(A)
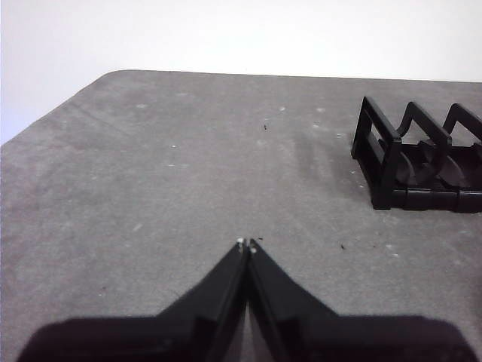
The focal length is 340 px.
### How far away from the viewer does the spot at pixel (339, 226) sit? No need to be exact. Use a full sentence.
The image puts the spot at pixel (339, 226) at a depth of 329 mm.

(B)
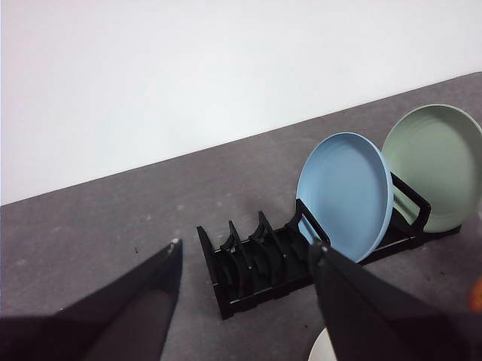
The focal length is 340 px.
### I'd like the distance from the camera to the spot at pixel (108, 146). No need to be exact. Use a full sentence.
The z-distance from the camera to the spot at pixel (108, 146) is 800 mm.

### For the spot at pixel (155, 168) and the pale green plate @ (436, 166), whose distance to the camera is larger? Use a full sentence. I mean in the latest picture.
Between the pale green plate @ (436, 166) and the spot at pixel (155, 168), the one that lies farther from the camera is the spot at pixel (155, 168).

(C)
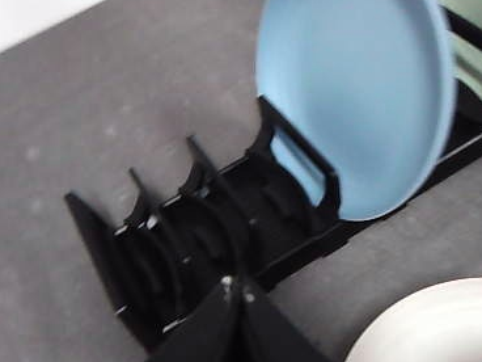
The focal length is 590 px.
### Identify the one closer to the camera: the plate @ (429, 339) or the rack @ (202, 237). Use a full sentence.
In the depth comparison of the plate @ (429, 339) and the rack @ (202, 237), the closer one is the plate.

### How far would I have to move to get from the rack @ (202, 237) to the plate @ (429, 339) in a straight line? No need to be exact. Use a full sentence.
The plate @ (429, 339) lies at a distance from the rack @ (202, 237) of about 187 mm.

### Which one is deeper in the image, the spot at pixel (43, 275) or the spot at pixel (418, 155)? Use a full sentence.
Between the spot at pixel (418, 155) and the spot at pixel (43, 275), the greater distance from the camera belongs to the spot at pixel (43, 275).

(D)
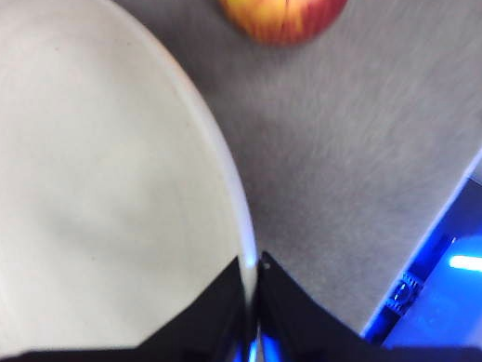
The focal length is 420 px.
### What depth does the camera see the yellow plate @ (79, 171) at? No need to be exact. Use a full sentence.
From the lens, the yellow plate @ (79, 171) is about 180 mm away.

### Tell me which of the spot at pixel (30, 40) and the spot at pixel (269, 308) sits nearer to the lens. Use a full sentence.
Of the spot at pixel (30, 40) and the spot at pixel (269, 308), the one in front from the camera's view is the spot at pixel (269, 308).

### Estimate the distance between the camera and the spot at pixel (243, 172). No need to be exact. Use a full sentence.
The distance between the lens and the spot at pixel (243, 172) is 239 mm.

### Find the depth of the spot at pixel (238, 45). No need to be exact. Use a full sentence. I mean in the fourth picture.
The image puts the spot at pixel (238, 45) at a depth of 246 mm.

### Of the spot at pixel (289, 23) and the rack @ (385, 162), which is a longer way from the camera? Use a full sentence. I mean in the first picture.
Between the spot at pixel (289, 23) and the rack @ (385, 162), the greater distance from the camera belongs to the spot at pixel (289, 23).

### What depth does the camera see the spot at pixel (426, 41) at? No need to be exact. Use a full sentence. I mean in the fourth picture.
In camera coordinates, the spot at pixel (426, 41) has a depth of 228 mm.

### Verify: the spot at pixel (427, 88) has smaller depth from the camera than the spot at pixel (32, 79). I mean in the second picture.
No

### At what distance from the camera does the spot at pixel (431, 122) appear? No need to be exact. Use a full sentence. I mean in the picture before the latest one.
The image puts the spot at pixel (431, 122) at a depth of 378 mm.

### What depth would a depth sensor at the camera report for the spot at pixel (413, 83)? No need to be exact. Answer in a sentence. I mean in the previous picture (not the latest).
The distance from the camera to the spot at pixel (413, 83) comes out to 393 mm.

